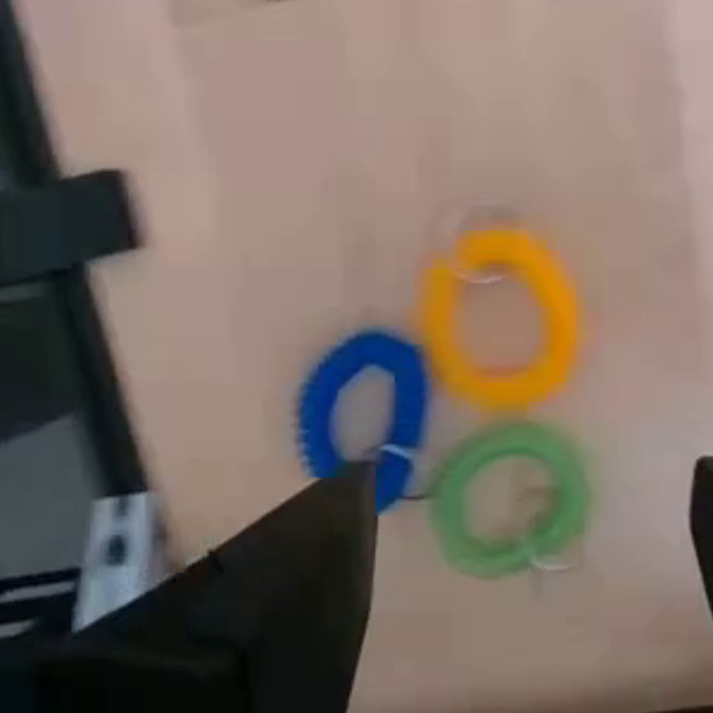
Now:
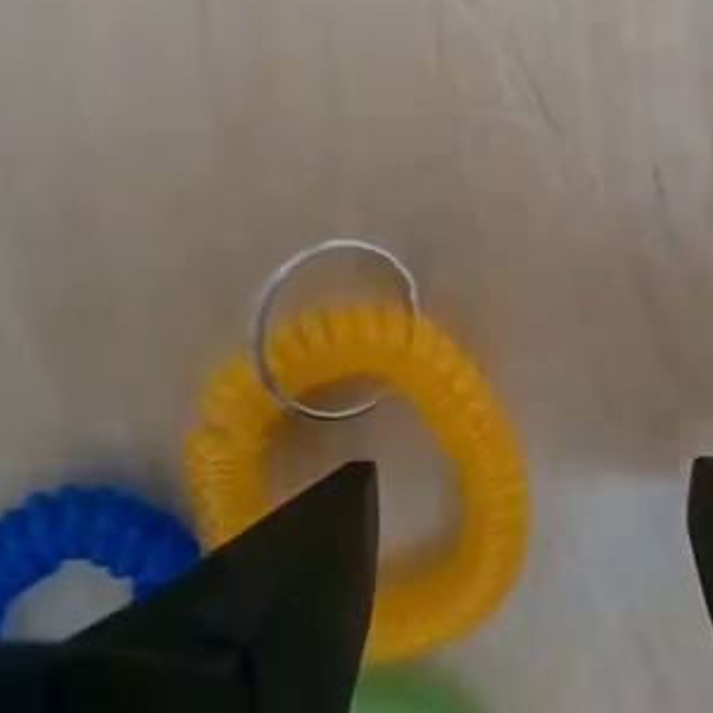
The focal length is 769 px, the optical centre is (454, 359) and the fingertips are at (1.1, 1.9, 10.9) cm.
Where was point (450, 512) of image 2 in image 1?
[546, 336]
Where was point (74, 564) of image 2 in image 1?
[368, 367]
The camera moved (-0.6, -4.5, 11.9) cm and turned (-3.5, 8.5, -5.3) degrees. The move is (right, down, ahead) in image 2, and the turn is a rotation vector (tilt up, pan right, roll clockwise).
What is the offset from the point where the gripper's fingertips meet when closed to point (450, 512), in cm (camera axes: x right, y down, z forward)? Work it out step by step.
Same point in image 1: (546, 336)
Lens distortion: small
Without the rotation = (546, 336) rotated by (3.5, -8.5, 5.3) degrees = (436, 292)
Parallax in y = 292 - 512 = -220 px
Pixels from centre = 292 - 359 = -67 px
Depth = (focal length * move down - pixels from centre * move ahead) / parallax = (769 * (-4.5) - (-67) * 11.9) / (-220) = (-3460.5 - (-797.3)) / (-220) = -2663.2 / (-220) = 12.1 cm
Right of the camera = (x - centre x) * depth / focal length = (450 - 454) * 12.1 / 769 = -0.1 cm
Down from the camera = (y - centre y) * depth / focal length = (512 - 359) * 12.1 / 769 = 2.4 cm
Offset = (right, down, depth) - fingertips = (-0.1, 2.4, 12.1) - (1.1, 1.9, 10.9) = (-1.2, 0.5, 1.2) cm
Is that point where the fingertips would close? maybe
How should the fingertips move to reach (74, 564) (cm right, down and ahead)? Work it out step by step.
Same point in image 1: (368, 367)
Lens distortion: small
Without the rotation = (368, 367) rotated by (3.5, -8.5, 5.3) degrees = (251, 306)
Parallax in y = 306 - 564 = -258 px
Pixels from centre = 306 - 359 = -53 px
Depth = (focal length * move down - pixels from centre * move ahead) / parallax = (769 * (-4.5) - (-53) * 11.9) / (-258) = (-3460.5 - (-630.7)) / (-258) = -2829.8 / (-258) = 11.0 cm
Right of the camera = (x - centre x) * depth / focal length = (74 - 454) * 11.0 / 769 = -5.4 cm
Down from the camera = (y - centre y) * depth / focal length = (564 - 359) * 11.0 / 769 = 2.9 cm
Offset = (right, down, depth) - fingertips = (-5.4, 2.9, 11.0) - (1.1, 1.9, 10.9) = (-6.5, 1.0, 0.1) cm
Is that point where the fingertips would close? no
